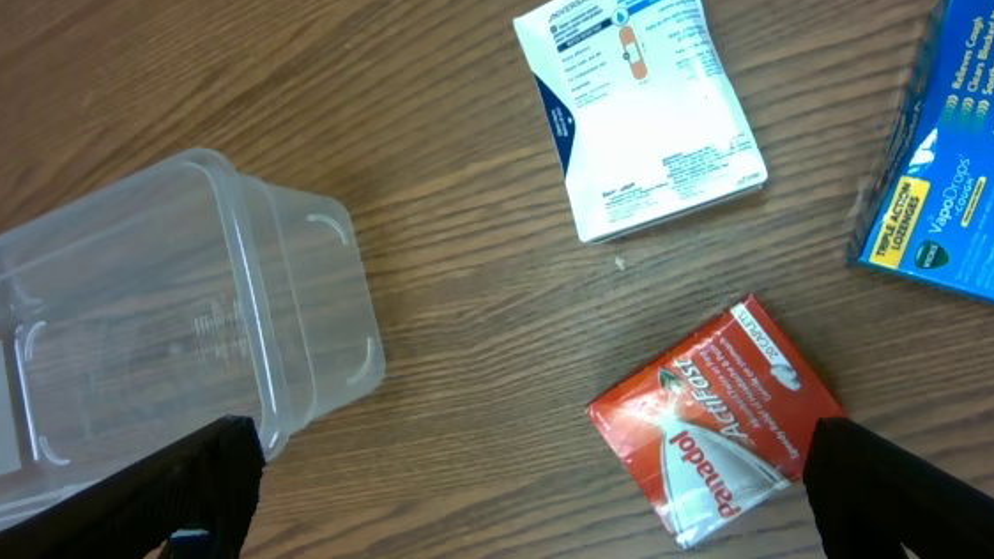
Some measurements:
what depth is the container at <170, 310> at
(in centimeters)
~36.8 cm.
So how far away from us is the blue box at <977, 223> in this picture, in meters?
~0.207 m.
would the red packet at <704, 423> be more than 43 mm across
Yes.
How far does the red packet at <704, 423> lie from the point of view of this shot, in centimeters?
~23.5 cm.
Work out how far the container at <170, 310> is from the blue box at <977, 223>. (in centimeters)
~42.9 cm.
